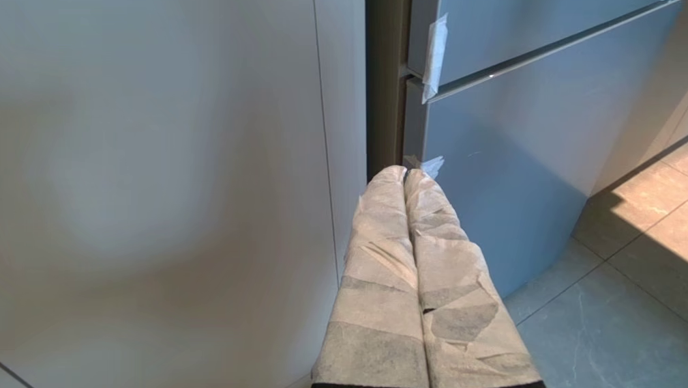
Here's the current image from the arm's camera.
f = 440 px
Is point x=663, y=169 more than 400cm from where the picture was taken?
Answer:
no
At what distance from the camera does the beige cabinet panel seen at x=133, y=162 appear?
Answer:
about 47.5cm
does the grey tiled floor seen at x=678, y=264 exceed 200cm in distance from the camera
Answer:
no
Distance of point x=624, y=121 from the lens?
Answer:
about 98.4cm
What's the spatial distance between the beige cabinet panel seen at x=133, y=162 and the grey tiled floor seen at x=678, y=264?
Answer:
about 155.5cm
Work out how far point x=275, y=102 is from the camera's viewpoint.
Answer:
about 53.7cm
What is the direct line distance between point x=515, y=240 and point x=75, y=190?
Answer:
about 87.7cm
